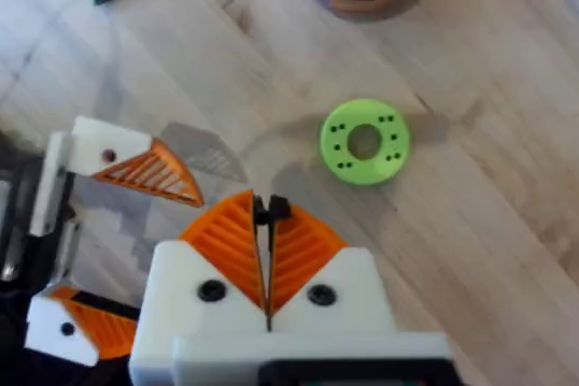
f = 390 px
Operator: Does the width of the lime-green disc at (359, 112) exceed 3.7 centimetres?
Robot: yes
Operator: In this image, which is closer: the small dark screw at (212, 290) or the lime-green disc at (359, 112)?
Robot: small dark screw
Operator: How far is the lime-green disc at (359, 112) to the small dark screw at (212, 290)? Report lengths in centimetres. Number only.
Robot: 30.5
